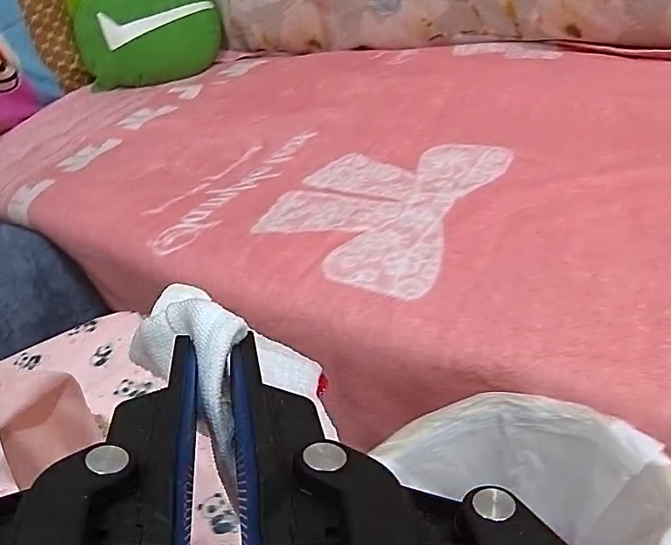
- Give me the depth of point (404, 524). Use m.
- 0.071m.
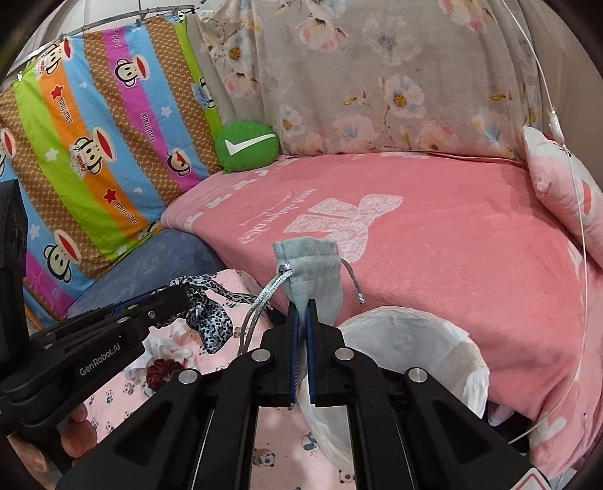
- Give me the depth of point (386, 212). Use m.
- 0.504m.
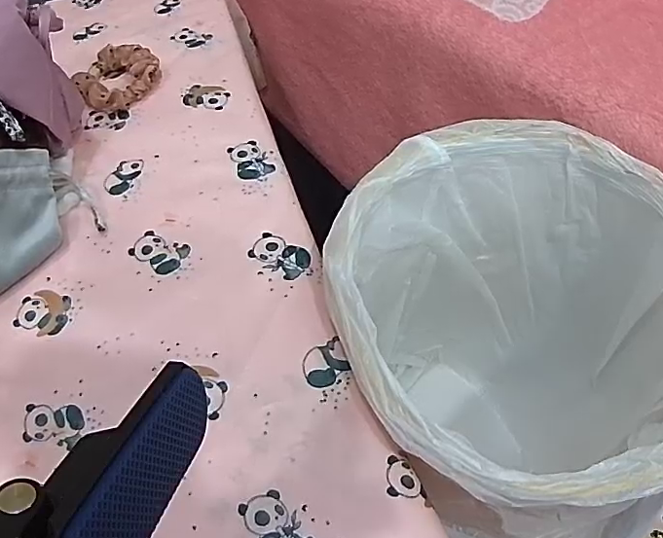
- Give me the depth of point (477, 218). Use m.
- 0.420m.
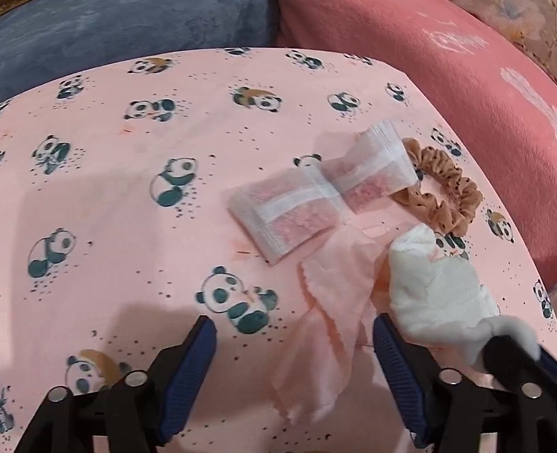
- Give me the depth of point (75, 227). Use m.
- 0.128m.
